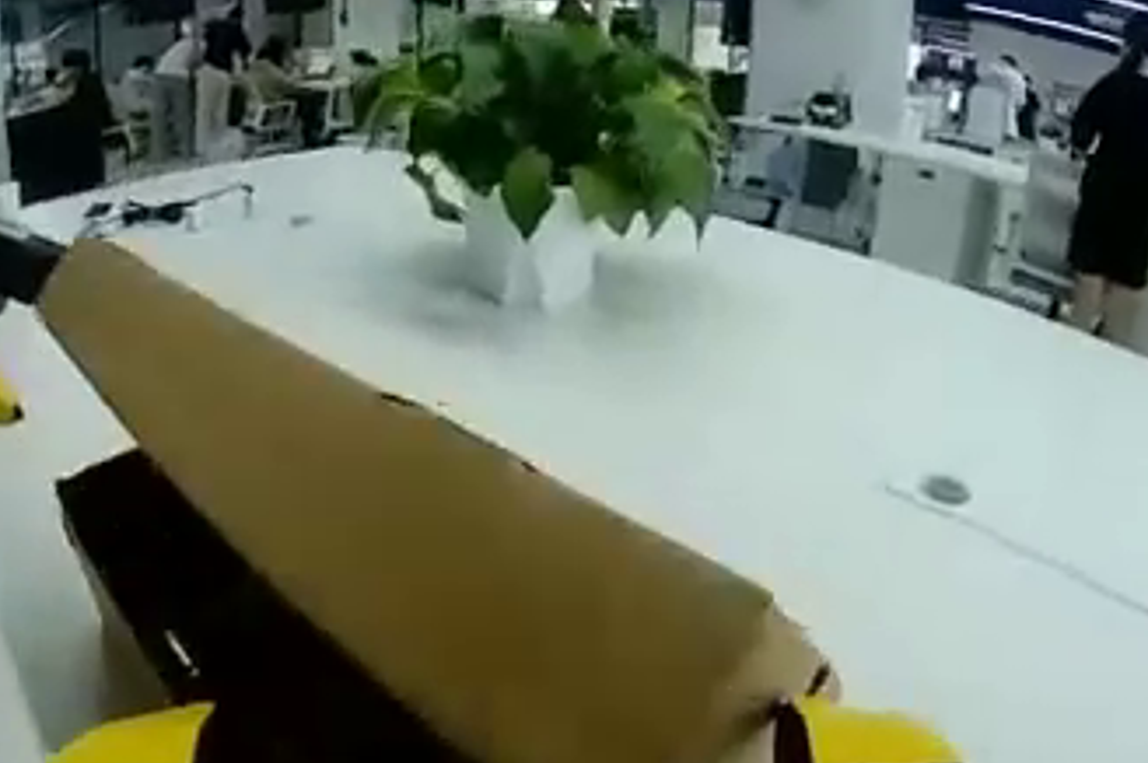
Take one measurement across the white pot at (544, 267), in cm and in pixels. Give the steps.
Real size ≈ 13.1 cm
Edge pixels: (468, 253), (594, 248)
Apparent size = √((594 - 468)² + (253 - 248)²) = 126 px
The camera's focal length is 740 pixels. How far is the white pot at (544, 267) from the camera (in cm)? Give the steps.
Distance = focal length × real size / apparent size = 740 × 13.1 / 126 = 76.9 cm
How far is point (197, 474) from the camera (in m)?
0.152
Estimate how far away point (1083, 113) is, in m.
1.865
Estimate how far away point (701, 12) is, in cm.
543.0
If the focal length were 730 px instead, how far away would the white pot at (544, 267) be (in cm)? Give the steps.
Distance = focal length × real size / apparent size = 730 × 13.1 / 126 = 75.9 cm
